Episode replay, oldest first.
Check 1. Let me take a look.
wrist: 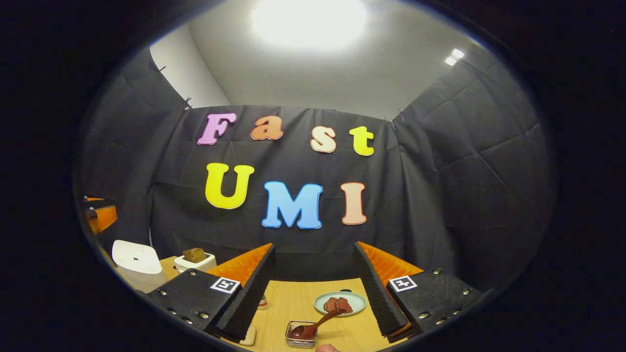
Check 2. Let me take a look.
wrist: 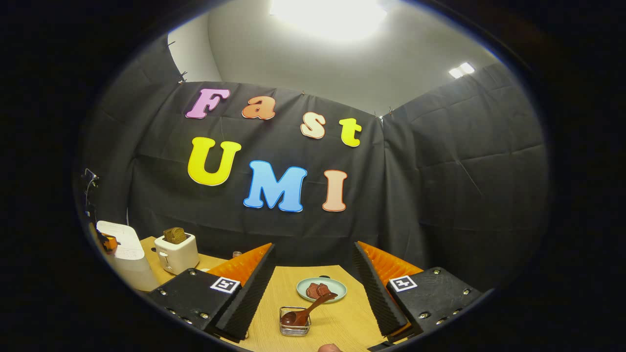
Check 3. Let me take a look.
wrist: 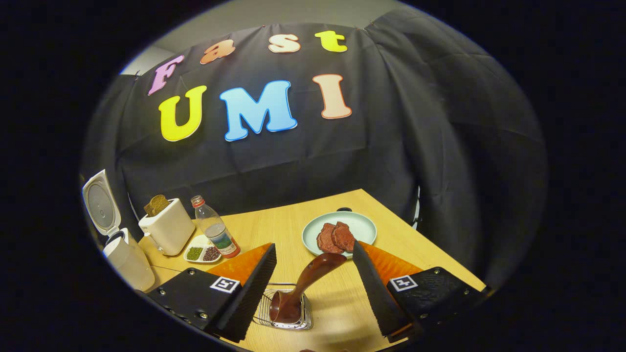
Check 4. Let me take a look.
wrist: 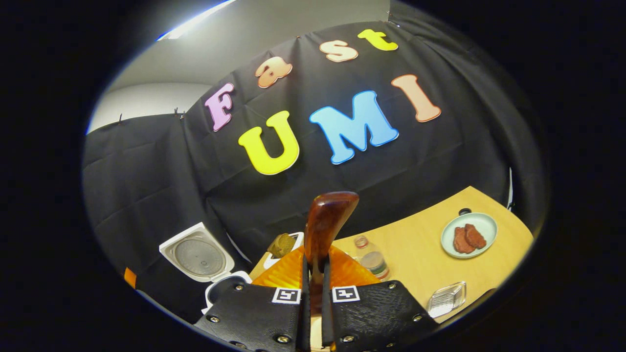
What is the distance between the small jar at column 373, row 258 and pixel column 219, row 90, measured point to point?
About 130.7 cm apart.
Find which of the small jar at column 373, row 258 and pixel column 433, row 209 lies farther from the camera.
The farther one is pixel column 433, row 209.
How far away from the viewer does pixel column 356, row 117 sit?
66.9 cm or so.
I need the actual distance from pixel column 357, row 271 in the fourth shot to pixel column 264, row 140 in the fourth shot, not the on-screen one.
Around 83.3 cm.
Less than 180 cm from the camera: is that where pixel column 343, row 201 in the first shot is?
Yep.
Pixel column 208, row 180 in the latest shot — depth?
Somewhere near 95.2 cm.
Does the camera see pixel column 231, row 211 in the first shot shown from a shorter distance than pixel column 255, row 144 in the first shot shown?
Yep.
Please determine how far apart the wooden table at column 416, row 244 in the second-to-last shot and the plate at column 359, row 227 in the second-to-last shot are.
approx 17.1 cm
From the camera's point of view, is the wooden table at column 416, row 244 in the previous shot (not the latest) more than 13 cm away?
Yep.
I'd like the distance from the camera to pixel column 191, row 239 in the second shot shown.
45.9 cm.
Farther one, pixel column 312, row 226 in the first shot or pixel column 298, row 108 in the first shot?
Pixel column 298, row 108 in the first shot is more distant.
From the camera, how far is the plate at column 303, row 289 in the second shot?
It's 48.9 cm away.
